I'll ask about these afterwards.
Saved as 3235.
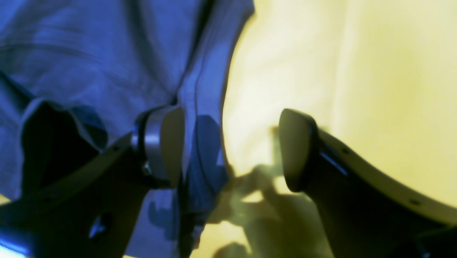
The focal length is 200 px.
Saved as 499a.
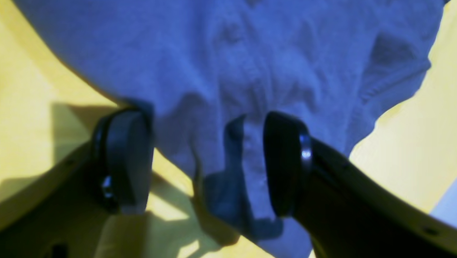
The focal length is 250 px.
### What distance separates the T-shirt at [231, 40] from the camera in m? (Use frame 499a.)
0.121 m

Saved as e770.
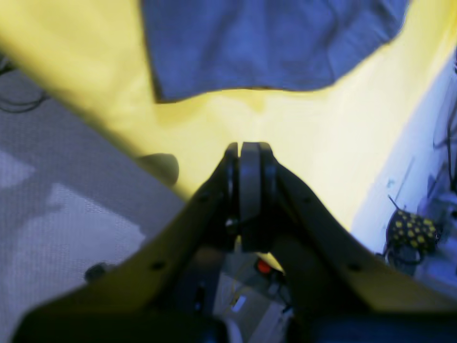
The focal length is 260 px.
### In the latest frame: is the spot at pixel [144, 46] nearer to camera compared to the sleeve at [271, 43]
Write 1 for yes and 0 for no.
1

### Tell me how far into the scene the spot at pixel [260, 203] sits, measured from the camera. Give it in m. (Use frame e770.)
0.096 m

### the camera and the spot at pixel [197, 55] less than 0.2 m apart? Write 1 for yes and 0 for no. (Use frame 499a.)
1

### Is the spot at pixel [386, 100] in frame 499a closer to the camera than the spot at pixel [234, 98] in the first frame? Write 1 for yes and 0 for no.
0

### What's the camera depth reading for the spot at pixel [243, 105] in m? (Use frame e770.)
0.212 m

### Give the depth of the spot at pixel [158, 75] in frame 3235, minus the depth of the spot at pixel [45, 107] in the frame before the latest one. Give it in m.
0.039 m

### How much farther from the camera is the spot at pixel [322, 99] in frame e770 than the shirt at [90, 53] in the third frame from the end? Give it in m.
0.133 m

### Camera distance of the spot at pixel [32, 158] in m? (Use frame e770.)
0.727 m

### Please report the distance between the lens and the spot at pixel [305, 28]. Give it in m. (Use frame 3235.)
0.154 m

